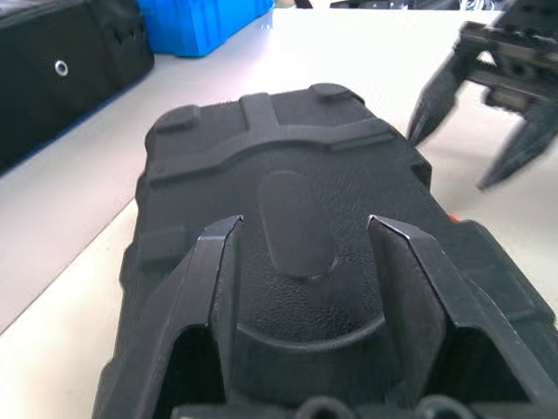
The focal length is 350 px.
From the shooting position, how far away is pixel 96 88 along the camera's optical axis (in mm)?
366

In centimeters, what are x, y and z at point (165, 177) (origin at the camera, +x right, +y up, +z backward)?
(-5.5, 1.7, -16.7)

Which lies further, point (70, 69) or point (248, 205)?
point (70, 69)

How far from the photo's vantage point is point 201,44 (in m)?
0.46

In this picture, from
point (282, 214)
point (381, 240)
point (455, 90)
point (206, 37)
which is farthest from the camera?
point (206, 37)

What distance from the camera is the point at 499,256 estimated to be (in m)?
0.12

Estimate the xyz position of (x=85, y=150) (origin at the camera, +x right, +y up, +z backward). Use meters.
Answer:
(-0.170, 0.055, -0.300)

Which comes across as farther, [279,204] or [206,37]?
[206,37]

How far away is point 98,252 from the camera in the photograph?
0.671ft

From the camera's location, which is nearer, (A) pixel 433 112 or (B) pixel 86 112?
(A) pixel 433 112

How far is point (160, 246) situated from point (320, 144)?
93mm

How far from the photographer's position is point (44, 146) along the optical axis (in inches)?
12.32

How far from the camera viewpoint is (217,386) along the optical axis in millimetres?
65

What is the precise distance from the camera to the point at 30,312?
174mm

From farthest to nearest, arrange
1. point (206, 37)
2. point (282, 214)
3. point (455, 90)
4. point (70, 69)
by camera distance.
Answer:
point (206, 37) > point (70, 69) > point (455, 90) > point (282, 214)

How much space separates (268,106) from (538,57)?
5.82 inches

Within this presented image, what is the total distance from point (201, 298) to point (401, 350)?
0.05 m

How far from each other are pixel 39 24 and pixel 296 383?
365 millimetres

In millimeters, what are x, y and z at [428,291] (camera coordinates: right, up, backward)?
(29, -15, -65)

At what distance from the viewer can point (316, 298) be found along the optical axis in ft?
0.38

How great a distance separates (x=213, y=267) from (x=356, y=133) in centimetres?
13.4

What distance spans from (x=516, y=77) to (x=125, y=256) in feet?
0.74

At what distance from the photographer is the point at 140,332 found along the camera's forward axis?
0.197 feet
